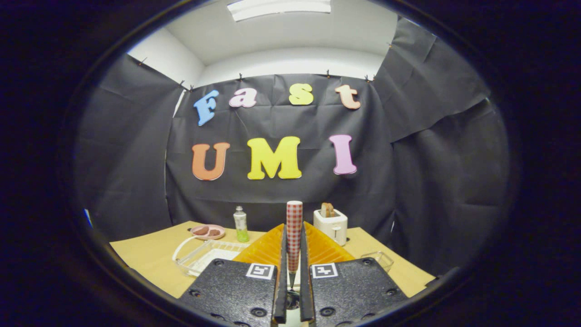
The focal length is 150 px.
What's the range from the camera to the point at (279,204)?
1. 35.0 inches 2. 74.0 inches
1.

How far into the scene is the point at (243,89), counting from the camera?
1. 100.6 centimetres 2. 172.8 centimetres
1.

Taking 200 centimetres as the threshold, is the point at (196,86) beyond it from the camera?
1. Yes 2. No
2.

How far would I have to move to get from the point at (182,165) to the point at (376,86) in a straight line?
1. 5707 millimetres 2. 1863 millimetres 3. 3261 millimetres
2.

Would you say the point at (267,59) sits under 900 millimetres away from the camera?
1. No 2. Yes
1.

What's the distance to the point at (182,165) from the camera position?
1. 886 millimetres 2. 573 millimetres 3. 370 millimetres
1.

